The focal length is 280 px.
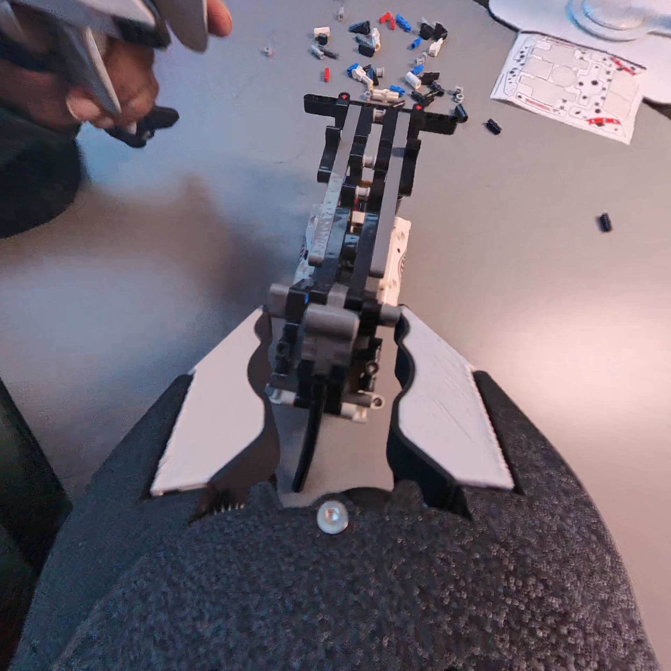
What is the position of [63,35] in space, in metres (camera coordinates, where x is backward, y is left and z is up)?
(-0.110, 0.106, 0.117)

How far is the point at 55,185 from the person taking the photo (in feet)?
0.74

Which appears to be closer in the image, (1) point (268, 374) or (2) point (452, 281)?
(1) point (268, 374)

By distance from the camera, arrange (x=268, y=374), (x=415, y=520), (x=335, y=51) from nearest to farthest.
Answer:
(x=415, y=520), (x=268, y=374), (x=335, y=51)

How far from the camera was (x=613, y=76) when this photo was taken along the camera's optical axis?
0.28 m

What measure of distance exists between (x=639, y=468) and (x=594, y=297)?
121 millimetres

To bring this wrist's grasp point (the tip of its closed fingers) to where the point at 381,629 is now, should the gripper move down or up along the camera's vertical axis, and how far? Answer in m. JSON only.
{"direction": "down", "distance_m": 0.056}

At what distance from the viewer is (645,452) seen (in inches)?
7.36

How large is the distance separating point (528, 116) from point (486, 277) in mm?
185

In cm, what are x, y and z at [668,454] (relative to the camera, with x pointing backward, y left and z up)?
(-18.7, -22.1, -7.9)

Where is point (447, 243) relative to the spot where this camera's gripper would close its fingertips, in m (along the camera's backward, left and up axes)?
(-0.079, -0.092, 0.061)

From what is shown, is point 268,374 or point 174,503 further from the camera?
point 268,374

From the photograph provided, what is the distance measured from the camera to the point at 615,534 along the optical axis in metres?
0.17

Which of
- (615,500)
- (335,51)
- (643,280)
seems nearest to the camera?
(615,500)

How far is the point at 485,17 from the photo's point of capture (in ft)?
1.03

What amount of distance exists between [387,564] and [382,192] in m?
0.16

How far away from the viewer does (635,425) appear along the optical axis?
7.55 inches

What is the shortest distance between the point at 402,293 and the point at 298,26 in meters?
0.33

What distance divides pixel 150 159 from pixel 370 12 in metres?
0.29

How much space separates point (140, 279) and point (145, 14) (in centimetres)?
17.1

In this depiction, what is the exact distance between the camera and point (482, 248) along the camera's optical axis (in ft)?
0.75

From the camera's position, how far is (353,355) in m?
0.14

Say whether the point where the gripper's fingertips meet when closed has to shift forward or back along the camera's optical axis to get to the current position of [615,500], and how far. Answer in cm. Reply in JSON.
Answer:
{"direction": "forward", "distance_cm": 2.6}

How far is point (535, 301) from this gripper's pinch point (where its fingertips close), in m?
0.17

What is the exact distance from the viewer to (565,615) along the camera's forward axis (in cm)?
4.1

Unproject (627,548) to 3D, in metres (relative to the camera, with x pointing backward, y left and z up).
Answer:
(-0.171, -0.178, -0.130)

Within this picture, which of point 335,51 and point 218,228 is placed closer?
point 218,228
